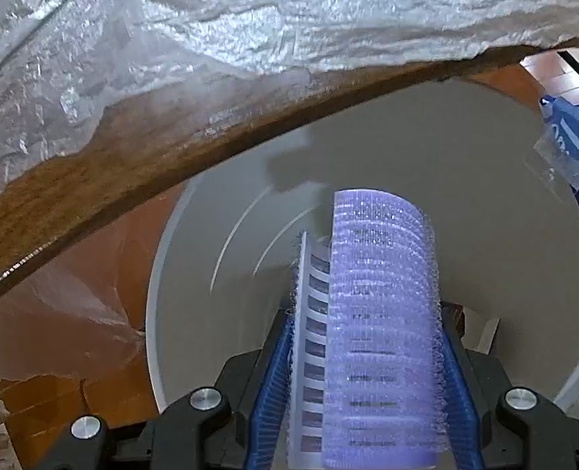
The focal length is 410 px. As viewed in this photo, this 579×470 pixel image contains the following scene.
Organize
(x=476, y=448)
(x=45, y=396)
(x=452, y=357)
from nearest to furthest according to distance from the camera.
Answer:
1. (x=476, y=448)
2. (x=452, y=357)
3. (x=45, y=396)

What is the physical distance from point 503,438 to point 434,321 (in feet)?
0.13

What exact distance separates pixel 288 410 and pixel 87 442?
1.88 inches

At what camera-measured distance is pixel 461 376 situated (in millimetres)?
79

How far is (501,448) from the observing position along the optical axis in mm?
59

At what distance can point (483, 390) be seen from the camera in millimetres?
73

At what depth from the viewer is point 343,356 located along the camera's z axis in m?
0.09

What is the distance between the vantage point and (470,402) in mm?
71

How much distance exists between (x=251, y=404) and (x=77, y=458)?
3.7cm

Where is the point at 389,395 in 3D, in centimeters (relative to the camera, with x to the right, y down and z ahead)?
(2.1, 3.6, 8.5)

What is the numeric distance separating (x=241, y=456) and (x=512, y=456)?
4.8 centimetres

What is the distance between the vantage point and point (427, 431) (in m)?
0.08

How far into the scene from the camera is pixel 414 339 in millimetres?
92

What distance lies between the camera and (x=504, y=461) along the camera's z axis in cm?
5.6

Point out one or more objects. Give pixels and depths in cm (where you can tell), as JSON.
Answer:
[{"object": "wooden table", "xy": [112, 191]}, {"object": "purple hair roller", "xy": [380, 325], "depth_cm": 9.3}]

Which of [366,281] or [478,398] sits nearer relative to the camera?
[478,398]

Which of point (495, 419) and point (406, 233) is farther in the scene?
point (406, 233)

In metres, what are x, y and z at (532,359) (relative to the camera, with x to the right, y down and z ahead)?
(0.195, 0.105, 0.282)
